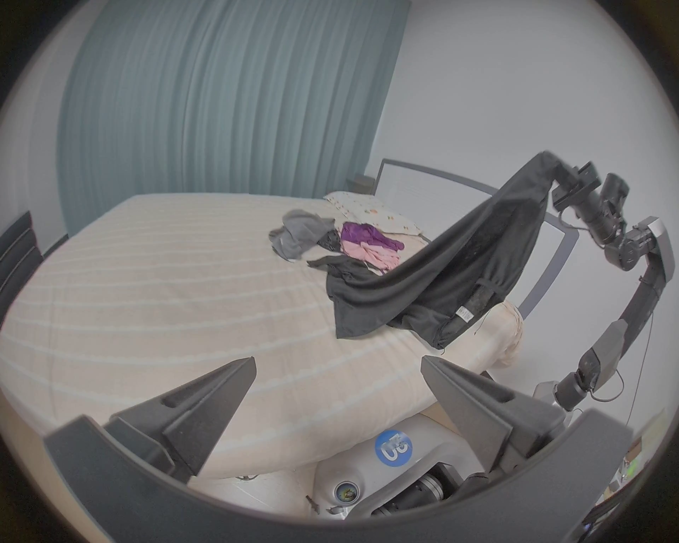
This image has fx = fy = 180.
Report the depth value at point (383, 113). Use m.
Depth: 1.397 meters.
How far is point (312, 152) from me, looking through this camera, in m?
1.463 meters from the camera.
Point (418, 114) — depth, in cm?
Roughly 104.1 centimeters.
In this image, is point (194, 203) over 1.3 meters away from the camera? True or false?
False
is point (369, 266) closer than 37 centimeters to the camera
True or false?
False
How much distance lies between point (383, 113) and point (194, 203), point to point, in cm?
Somewhere around 177.4 centimeters.
